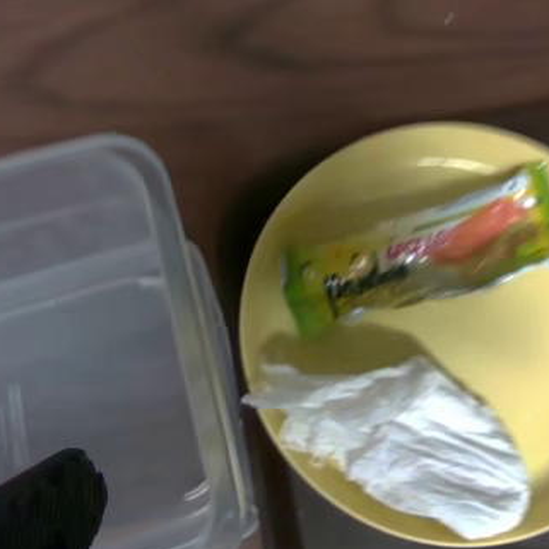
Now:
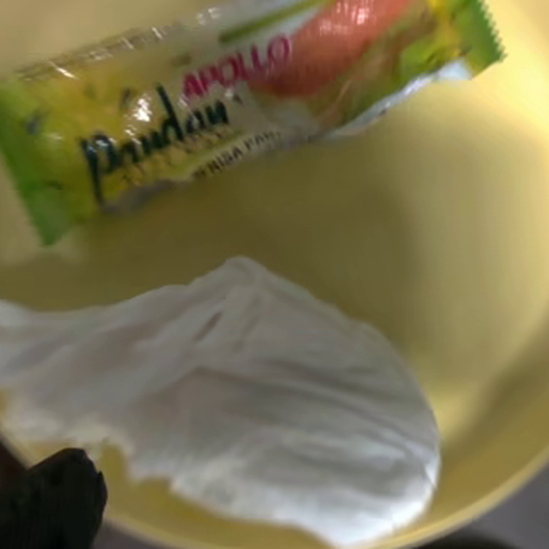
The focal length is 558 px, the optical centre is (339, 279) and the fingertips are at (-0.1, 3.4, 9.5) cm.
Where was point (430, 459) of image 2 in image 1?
[523, 491]
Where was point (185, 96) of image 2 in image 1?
[386, 258]
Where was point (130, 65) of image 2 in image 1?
[362, 240]
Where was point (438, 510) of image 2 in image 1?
[528, 526]
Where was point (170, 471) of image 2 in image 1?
[367, 478]
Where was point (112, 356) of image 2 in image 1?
[342, 405]
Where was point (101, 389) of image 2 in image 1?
[333, 423]
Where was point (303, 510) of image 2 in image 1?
[447, 512]
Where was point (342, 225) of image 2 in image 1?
[475, 346]
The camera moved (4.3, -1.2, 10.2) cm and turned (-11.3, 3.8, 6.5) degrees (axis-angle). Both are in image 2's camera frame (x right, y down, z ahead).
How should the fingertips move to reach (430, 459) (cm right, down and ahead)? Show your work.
Same point in image 1: (523, 491)
Lens distortion: small
Corrected for the turn = (523, 491) rotated by (11.3, -3.8, -6.5) degrees = (490, 352)
Parallax in y = 352 - 459 = -107 px
Pixels from centre = 352 - 279 = 73 px
Depth = (focal length × move down - pixels from centre × move ahead) / parallax = (558 × (-1.2) - 73 × 10.2) / (-107) = (-669.6 - 744.6) / (-107) = -1414.2 / (-107) = 13.2 cm
Right of the camera = (x - centre x) × depth / focal length = (430 - 339) × 13.2 / 558 = 2.2 cm
Down from the camera = (y - centre y) × depth / focal length = (459 - 279) × 13.2 / 558 = 4.3 cm
From the fingertips = (right, down, depth) - fingertips = (2.2, 4.3, 13.2) - (-0.1, 3.4, 9.5) = (2.3, 0.9, 3.7) cm
Between the fingers? no
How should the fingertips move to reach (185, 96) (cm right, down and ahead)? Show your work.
Same point in image 1: (386, 258)
Lens distortion: small
Corrected for the turn = (386, 258) rotated by (11.3, -3.8, -6.5) degrees = (341, 143)
Parallax in x = 341 - 185 = 156 px
Pixels from centre = 341 - 339 = 2 px
Depth = (focal length × move right - pixels from centre × move ahead) / parallax = (558 × 4.3 - 2 × 10.2) / 156 = (2399.4 - 20.4) / 156 = 2379 / 156 = 15.2 cm
Right of the camera = (x - centre x) × depth / focal length = (185 - 339) × 15.2 / 558 = -4.2 cm
Down from the camera = (y - centre y) × depth / focal length = (96 - 279) × 15.2 / 558 = -5.0 cm
From the fingertips = (right, down, depth) - fingertips = (-4.2, -5.0, 15.2) - (-0.1, 3.4, 9.5) = (-4.1, -8.4, 5.7) cm
Between the fingers? no
